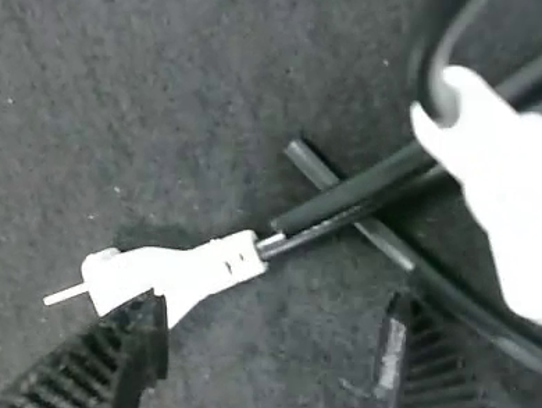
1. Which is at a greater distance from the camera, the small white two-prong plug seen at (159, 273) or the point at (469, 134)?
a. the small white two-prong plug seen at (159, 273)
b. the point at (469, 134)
a.
